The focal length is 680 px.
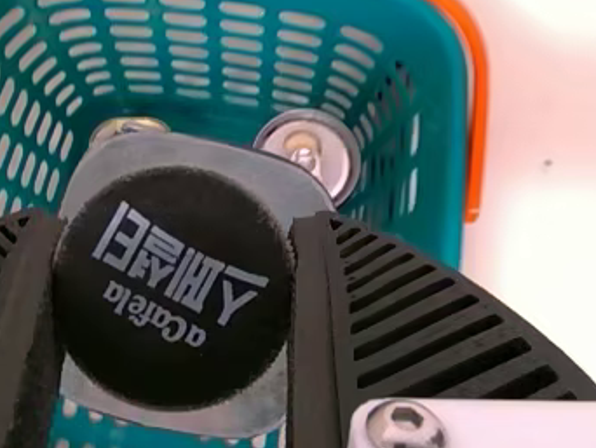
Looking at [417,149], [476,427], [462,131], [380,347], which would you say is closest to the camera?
[476,427]

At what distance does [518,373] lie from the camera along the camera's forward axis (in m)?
0.085

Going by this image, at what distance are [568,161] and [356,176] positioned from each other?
11.4cm

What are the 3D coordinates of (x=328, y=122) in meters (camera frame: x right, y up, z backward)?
(0.015, 0.051, -0.343)

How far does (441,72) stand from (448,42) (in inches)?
0.54

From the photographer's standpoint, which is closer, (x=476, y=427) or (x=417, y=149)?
(x=476, y=427)

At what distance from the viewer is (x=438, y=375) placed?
0.279 ft

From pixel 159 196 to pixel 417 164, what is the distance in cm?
24.3

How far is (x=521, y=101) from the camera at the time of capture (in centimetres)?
36.9

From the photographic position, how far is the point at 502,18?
0.377m

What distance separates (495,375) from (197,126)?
430 mm

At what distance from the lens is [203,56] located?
0.424 meters

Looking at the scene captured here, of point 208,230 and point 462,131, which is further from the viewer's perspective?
point 462,131

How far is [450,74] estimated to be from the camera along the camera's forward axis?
12.09 inches

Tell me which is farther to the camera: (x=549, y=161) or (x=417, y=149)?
(x=549, y=161)

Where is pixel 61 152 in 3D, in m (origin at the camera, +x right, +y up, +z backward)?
(-0.164, 0.049, -0.456)

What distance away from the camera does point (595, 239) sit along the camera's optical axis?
14.13 inches

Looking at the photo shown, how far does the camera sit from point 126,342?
0.351ft

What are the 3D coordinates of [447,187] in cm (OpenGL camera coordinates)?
(6.2, 1.6, -29.2)

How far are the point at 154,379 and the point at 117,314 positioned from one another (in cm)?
1.2

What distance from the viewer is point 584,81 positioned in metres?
0.375

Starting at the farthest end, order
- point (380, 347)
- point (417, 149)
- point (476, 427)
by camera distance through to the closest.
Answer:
1. point (417, 149)
2. point (380, 347)
3. point (476, 427)

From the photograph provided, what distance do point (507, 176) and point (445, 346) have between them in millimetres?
286
